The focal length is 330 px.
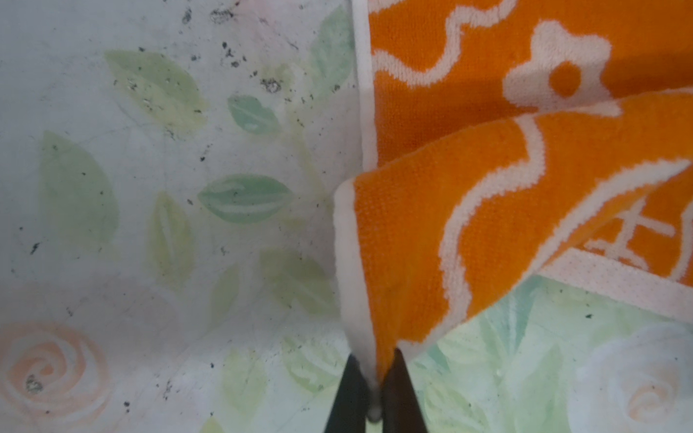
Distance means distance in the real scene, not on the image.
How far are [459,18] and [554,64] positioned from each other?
4.7 centimetres

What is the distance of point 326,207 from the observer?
144 millimetres

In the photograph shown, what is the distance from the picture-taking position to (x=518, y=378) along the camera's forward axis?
0.154m

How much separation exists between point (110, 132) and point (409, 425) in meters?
0.147

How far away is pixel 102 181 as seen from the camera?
5.65 inches

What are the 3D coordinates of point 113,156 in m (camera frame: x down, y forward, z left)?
(-0.023, 0.142, 0.094)

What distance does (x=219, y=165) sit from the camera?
0.142 m

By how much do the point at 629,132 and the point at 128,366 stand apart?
0.702 ft

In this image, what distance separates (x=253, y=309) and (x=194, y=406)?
0.047 m

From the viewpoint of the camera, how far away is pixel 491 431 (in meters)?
0.158

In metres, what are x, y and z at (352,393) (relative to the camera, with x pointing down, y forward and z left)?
(0.038, 0.080, -0.002)

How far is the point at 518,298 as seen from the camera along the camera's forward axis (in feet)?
0.488

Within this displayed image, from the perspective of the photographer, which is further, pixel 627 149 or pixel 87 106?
pixel 87 106

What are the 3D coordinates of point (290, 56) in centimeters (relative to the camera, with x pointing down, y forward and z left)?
(-6.2, 13.5, 2.3)

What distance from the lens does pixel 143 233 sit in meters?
0.147

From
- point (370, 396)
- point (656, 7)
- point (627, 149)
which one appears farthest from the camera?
point (656, 7)

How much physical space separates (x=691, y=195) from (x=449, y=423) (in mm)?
149

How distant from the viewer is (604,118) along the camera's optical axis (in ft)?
0.350

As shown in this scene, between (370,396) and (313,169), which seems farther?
(313,169)

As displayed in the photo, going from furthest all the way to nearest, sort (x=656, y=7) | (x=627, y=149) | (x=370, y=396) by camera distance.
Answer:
1. (x=656, y=7)
2. (x=627, y=149)
3. (x=370, y=396)

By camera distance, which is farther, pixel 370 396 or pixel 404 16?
pixel 404 16

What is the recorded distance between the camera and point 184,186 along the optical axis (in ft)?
0.470

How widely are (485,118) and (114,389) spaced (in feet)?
0.629
